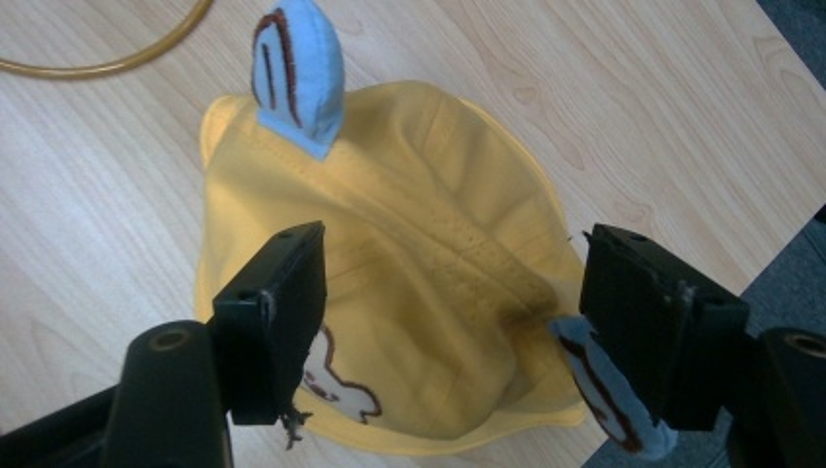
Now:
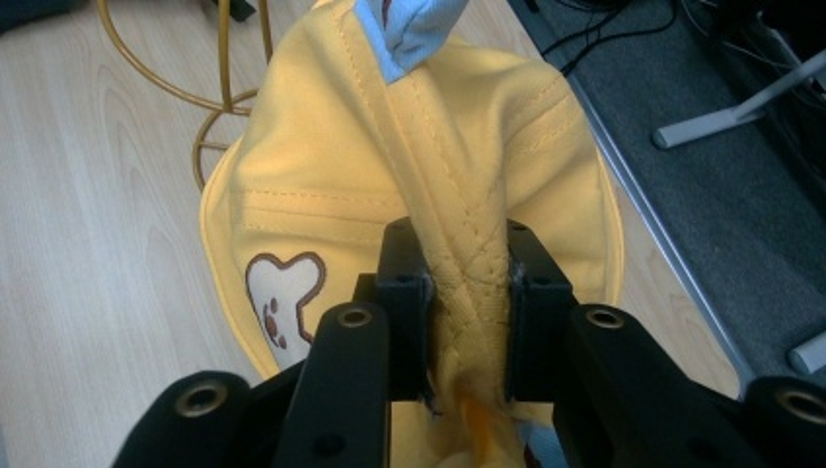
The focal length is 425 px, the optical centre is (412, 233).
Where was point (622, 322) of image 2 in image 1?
on the gripper
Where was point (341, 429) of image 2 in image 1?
on the gripper
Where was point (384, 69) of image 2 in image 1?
moved
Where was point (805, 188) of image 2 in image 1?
out of view
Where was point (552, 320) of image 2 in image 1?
on the gripper
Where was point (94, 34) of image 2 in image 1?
out of view
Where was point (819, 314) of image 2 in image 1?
out of view
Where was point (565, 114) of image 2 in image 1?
moved
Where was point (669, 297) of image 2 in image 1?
[752, 43]
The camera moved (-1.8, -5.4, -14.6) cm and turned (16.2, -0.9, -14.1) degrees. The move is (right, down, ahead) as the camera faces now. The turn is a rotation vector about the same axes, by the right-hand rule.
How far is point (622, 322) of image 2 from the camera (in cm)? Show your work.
In image 1: it moves with the camera, so can't triangulate
Estimated depth ≈ 7.1 cm
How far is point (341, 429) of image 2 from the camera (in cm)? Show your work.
In image 1: it moves with the camera, so can't triangulate
Estimated depth ≈ 5.0 cm
